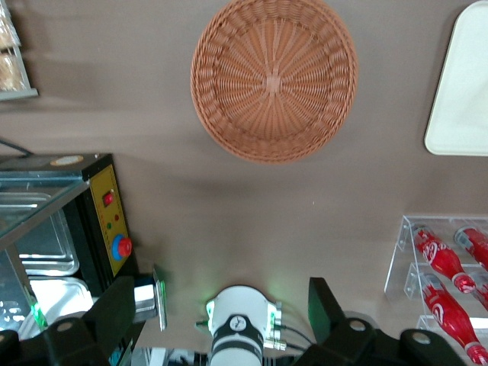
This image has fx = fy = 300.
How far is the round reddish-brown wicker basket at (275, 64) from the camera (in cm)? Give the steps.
True span ≈ 28.8 cm
Edge pixels: (191, 81), (356, 81)
Span in the image = 356 - 191 = 165 px
Depth = focal length × true span / span in the image = 300 × 28.8 / 165 = 52.4 cm
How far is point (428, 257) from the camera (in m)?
0.58
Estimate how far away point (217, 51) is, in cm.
53.6
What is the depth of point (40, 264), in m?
0.60
